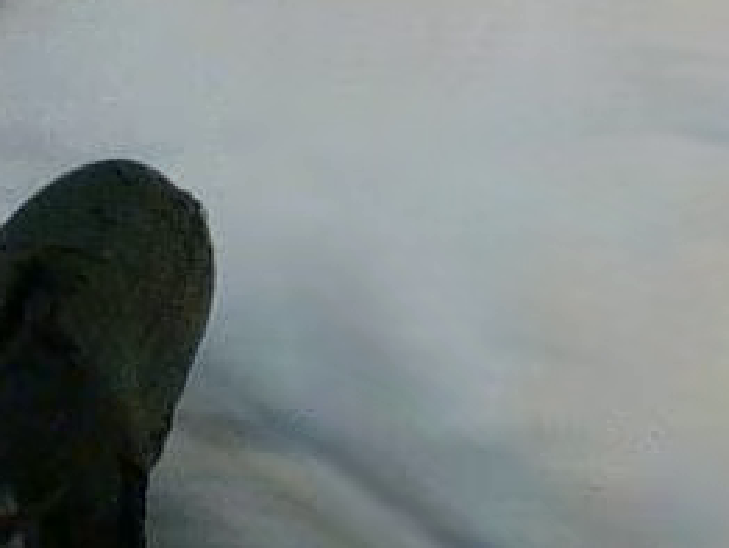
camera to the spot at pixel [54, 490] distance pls 7.4 cm
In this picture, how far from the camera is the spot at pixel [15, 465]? 7.1 cm
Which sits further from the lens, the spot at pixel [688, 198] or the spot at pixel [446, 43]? The spot at pixel [446, 43]
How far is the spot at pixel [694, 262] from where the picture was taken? 27.9 cm
